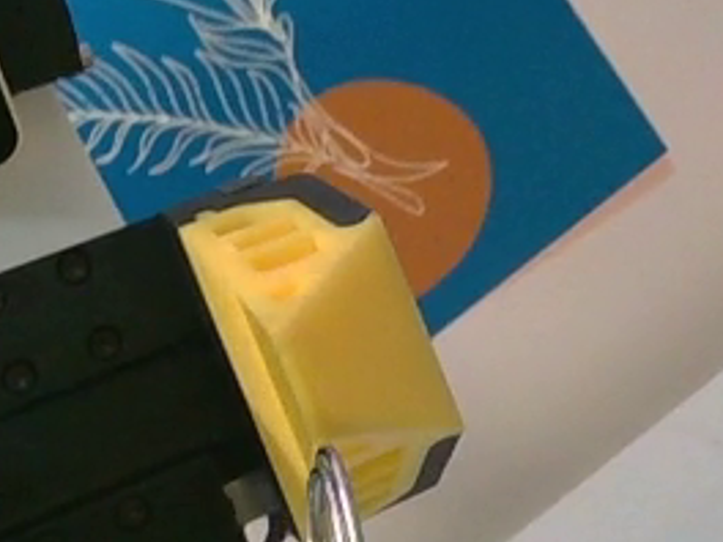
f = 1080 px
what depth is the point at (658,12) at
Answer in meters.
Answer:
It's roughly 0.770 m from the lens.
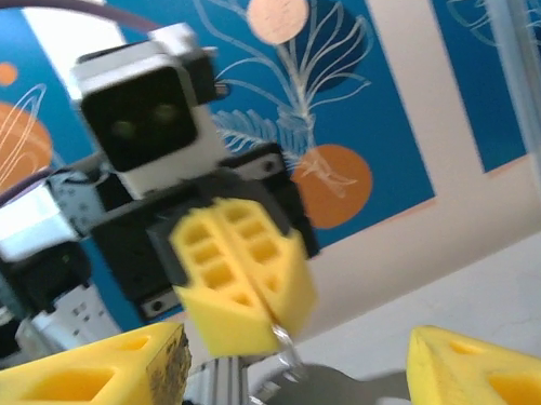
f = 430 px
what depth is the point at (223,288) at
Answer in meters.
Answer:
It's roughly 0.153 m from the lens.
